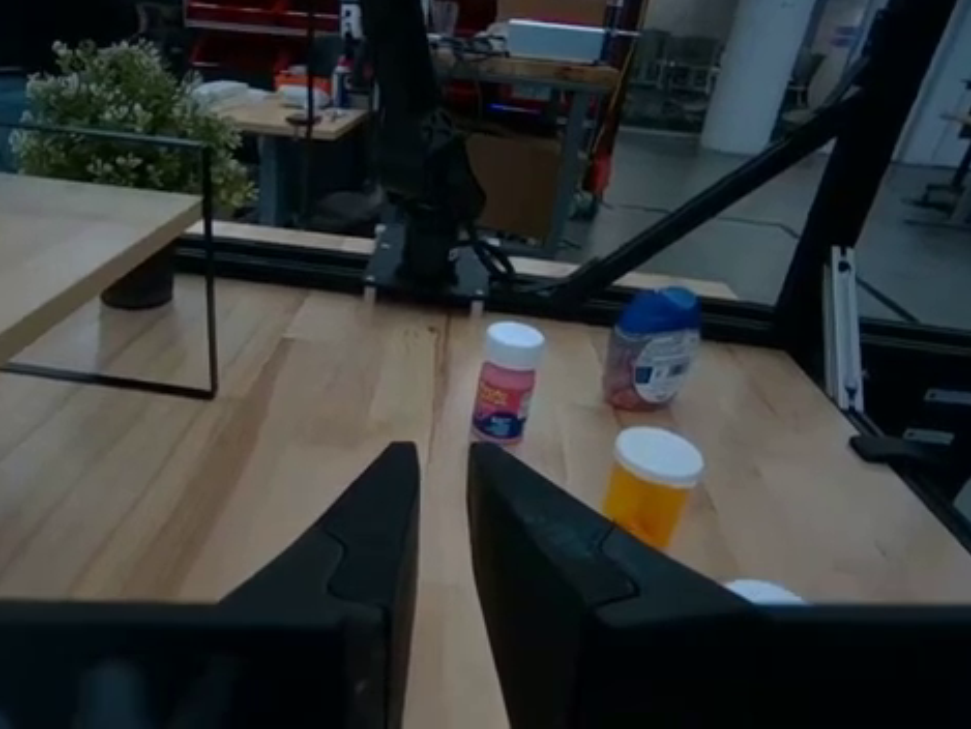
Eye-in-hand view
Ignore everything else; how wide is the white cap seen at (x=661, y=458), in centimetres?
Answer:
4.5
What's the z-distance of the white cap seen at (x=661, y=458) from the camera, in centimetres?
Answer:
35.3
